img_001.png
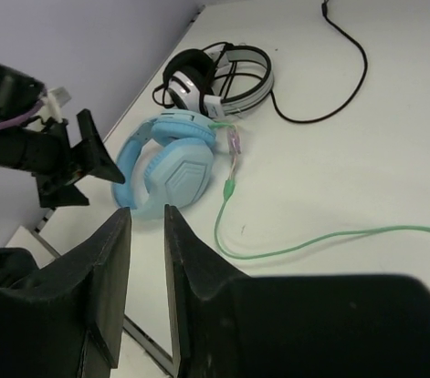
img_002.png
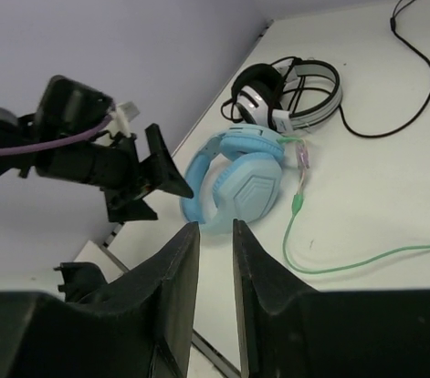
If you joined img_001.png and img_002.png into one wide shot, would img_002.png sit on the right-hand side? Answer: no
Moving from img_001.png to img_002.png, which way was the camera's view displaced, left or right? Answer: left
